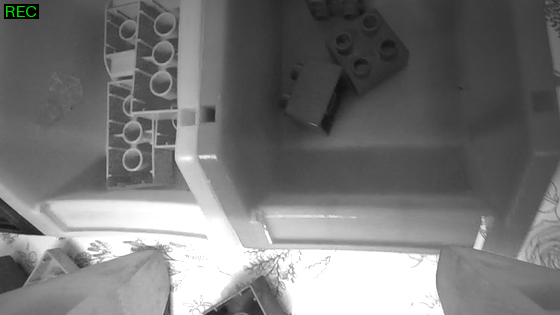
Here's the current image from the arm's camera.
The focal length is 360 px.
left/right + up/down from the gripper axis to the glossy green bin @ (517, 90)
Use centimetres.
7.0 cm right and 3.3 cm up in the tool frame.
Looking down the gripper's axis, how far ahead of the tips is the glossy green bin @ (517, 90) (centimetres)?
About 4.0 cm.
